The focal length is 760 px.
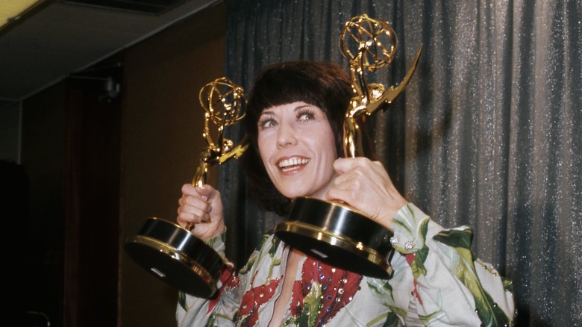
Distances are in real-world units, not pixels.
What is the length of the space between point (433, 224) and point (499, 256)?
2.71 feet

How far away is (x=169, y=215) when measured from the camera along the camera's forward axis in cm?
401

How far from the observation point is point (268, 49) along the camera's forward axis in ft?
9.99

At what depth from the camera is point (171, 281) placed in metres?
1.56

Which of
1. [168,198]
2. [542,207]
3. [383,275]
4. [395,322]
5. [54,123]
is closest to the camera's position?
[383,275]

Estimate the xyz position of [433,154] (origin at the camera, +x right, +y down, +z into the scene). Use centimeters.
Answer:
(40, -2, 215)

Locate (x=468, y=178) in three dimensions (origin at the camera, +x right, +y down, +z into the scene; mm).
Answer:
(481, 39, 2059)

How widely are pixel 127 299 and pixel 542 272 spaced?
316 cm

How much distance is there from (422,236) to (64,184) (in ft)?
14.4

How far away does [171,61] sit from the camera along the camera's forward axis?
4.05 meters

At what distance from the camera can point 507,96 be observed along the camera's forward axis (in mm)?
1948

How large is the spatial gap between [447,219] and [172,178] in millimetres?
2183

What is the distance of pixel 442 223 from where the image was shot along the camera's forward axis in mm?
2107

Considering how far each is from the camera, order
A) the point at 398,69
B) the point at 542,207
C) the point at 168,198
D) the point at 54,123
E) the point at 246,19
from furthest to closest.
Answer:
the point at 54,123 > the point at 168,198 > the point at 246,19 > the point at 398,69 > the point at 542,207

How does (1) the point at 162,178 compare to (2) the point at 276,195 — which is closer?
(2) the point at 276,195

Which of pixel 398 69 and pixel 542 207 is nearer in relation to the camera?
pixel 542 207

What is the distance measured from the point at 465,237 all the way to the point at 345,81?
0.55m

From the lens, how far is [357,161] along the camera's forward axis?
1148 millimetres

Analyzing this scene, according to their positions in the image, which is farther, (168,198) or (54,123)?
(54,123)

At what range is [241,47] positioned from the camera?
3201 mm

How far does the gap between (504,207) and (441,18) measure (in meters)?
0.59

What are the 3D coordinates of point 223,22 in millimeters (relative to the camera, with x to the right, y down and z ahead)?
(-316, -661, 3547)

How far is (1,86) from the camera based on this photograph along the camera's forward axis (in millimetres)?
5914
